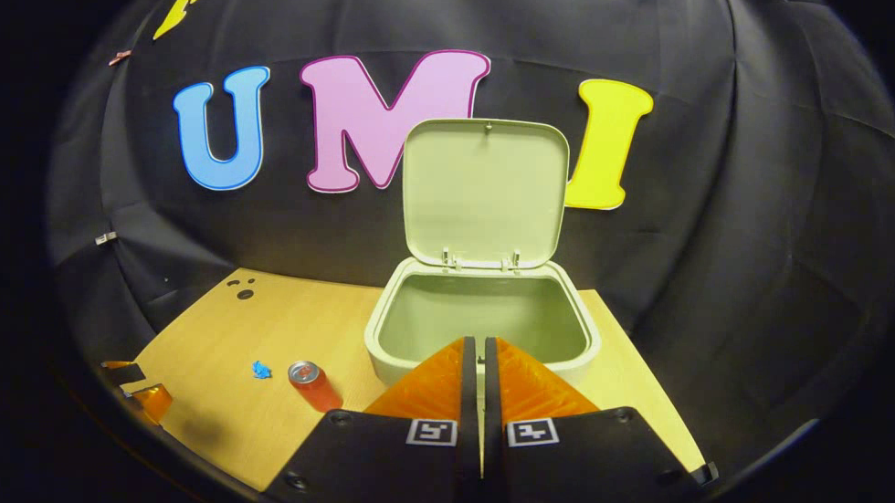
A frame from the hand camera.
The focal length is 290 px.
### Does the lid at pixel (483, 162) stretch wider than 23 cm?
No

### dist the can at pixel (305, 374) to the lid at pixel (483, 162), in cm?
~41.4 cm

